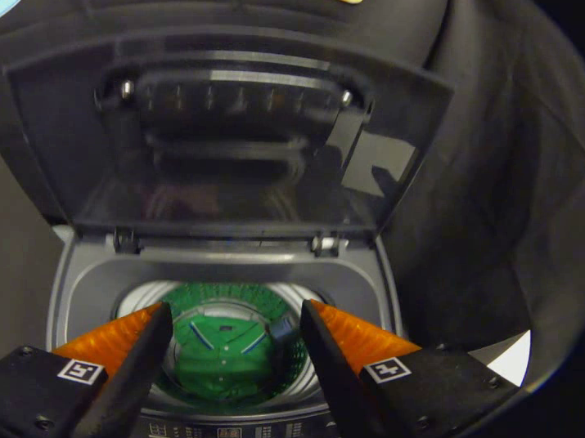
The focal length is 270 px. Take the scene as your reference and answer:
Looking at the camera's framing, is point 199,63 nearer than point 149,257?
Yes

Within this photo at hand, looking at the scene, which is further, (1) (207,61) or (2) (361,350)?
(1) (207,61)

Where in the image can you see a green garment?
[220,364]

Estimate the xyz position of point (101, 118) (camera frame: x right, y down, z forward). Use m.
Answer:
(-0.142, -0.088, 0.152)

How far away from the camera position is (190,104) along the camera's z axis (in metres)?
0.163

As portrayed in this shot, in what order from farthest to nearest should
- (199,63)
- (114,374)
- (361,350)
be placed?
1. (199,63)
2. (361,350)
3. (114,374)

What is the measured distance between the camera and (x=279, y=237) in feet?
0.996

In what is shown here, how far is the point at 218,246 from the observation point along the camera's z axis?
0.286 m

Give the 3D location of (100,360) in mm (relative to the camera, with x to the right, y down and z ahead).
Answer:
(-70, 67, 70)

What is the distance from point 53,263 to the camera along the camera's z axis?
0.223 meters

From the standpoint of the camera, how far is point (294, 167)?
23.4 centimetres

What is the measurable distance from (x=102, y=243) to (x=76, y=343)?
215 mm

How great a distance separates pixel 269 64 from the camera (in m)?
0.155

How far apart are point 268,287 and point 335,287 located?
0.086m

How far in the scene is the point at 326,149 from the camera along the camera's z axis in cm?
22.4

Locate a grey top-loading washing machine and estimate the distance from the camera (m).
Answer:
(364, 291), 0.310 m

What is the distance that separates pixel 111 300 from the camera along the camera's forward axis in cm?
26.1

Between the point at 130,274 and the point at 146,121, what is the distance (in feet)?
0.683
